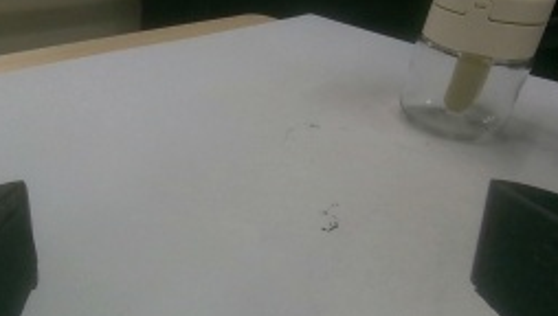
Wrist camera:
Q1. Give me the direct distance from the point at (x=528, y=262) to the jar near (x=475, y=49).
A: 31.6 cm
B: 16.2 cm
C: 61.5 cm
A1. A: 31.6 cm

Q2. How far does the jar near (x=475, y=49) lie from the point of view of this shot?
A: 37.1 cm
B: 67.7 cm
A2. A: 37.1 cm

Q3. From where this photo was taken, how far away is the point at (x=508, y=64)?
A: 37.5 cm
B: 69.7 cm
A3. A: 37.5 cm

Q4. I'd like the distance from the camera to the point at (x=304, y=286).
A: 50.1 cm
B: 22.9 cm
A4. B: 22.9 cm

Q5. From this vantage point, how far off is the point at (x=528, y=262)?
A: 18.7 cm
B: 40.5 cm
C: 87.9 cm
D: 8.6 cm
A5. D: 8.6 cm

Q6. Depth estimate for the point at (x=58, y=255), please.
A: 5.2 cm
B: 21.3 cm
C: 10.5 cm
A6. B: 21.3 cm

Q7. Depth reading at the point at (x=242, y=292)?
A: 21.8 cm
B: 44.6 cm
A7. A: 21.8 cm

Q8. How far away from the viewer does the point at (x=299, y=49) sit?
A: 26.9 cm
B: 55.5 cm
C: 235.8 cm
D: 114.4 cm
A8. B: 55.5 cm

